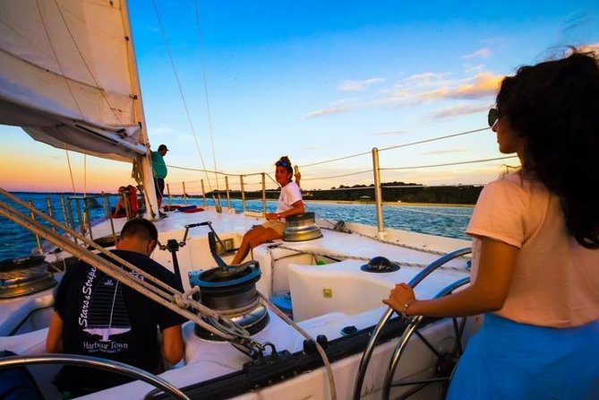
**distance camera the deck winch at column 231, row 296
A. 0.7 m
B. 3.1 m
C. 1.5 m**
C

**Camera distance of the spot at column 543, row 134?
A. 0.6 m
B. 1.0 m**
B

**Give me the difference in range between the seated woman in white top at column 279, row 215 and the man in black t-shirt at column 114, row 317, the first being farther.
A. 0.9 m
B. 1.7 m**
B

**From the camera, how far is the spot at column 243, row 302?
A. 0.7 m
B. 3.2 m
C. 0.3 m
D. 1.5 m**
D

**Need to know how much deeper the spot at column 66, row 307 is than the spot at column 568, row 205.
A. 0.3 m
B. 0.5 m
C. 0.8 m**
B

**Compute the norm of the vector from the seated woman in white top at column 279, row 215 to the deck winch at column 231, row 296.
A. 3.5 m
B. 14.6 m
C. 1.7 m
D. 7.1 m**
C

